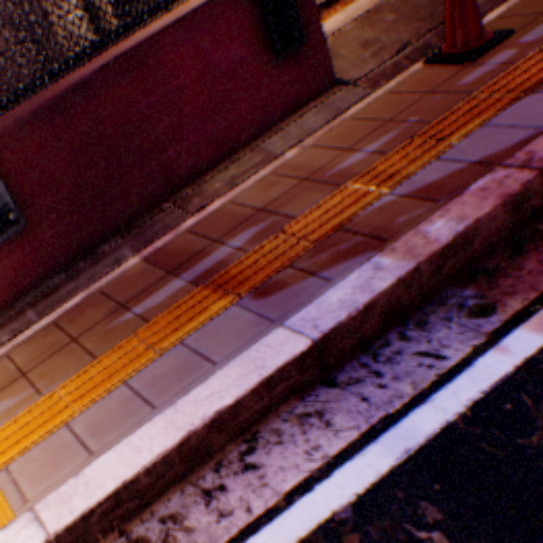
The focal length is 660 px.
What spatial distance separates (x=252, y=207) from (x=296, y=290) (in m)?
1.09

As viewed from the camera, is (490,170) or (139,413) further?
(490,170)

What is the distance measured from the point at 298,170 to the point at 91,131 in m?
1.33

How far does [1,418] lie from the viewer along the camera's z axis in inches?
124

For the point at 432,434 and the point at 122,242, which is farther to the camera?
the point at 122,242

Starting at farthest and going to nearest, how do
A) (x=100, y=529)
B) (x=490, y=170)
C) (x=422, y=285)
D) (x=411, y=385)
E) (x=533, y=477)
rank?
(x=490, y=170) → (x=422, y=285) → (x=411, y=385) → (x=100, y=529) → (x=533, y=477)

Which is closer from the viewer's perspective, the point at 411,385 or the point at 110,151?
the point at 411,385

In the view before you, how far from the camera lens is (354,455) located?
2.59 m

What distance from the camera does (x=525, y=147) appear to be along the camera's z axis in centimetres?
375

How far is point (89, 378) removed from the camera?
319 centimetres

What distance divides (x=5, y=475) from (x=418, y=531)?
1.75 m

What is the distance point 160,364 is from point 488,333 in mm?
1405

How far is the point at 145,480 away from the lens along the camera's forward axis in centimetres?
255

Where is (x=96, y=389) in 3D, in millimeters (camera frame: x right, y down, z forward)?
(-858, 573, 3107)

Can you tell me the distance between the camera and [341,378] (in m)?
2.96

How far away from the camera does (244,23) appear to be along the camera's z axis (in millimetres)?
4809

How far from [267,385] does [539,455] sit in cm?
101

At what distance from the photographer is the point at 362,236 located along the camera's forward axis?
3538 millimetres

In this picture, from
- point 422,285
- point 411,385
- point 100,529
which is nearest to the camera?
point 100,529

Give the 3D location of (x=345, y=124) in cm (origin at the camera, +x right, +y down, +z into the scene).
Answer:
(43, -93, 485)

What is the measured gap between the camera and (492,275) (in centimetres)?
328

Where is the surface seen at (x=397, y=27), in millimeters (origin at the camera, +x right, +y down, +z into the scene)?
(854, -1771, 5743)

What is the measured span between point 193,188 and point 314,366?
2158mm
